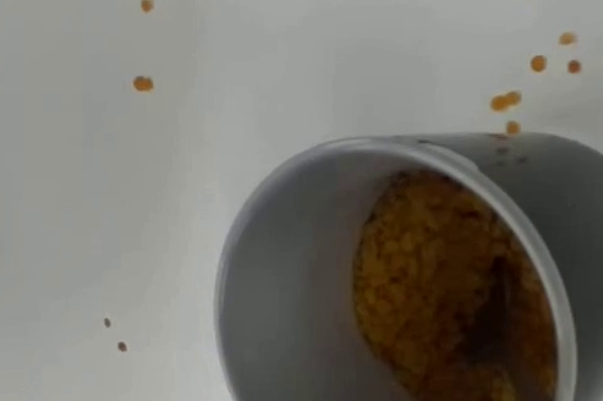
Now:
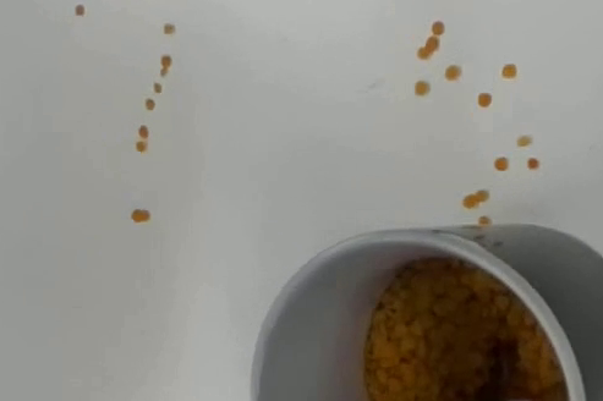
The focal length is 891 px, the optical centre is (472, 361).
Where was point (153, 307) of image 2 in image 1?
[153, 186]
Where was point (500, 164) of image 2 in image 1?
[537, 63]
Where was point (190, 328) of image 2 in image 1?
[190, 213]
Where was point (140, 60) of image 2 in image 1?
out of view
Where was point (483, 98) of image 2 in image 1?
out of view
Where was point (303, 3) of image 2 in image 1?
out of view
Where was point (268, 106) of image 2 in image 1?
out of view
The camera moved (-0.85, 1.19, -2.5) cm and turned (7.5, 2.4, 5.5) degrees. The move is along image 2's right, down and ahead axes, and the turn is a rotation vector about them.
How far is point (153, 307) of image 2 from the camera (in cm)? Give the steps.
Match in image 1: (153, 186)
Lens distortion: small
Without the rotation = (153, 186) rotated by (-7.5, -2.4, -5.5) degrees = (105, 336)
Disparity in x = 105 − 153 = -48 px
Pixels from centre = 105 − 472 = -367 px
Depth = (focal length × move right − pixels from centre × move ahead) / disparity = (891 × (-0.85) − (-367) × (-2.5)) / (-48) = (-757.35 − 917.5) / (-48) = -1674.85 / (-48) = 34.9 cm
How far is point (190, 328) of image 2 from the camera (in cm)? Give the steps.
Match in image 1: (190, 213)
Lens distortion: small
Without the rotation = (190, 213) rotated by (-7.5, -2.4, -5.5) degrees = (144, 359)
Disparity in x = 144 − 190 = -46 px
Pixels from centre = 144 − 472 = -328 px
Depth = (focal length × move right − pixels from centre × move ahead) / disparity = (891 × (-0.85) − (-328) × (-2.5)) / (-46) = (-757.35 − 820) / (-46) = -1577.35 / (-46) = 34.3 cm
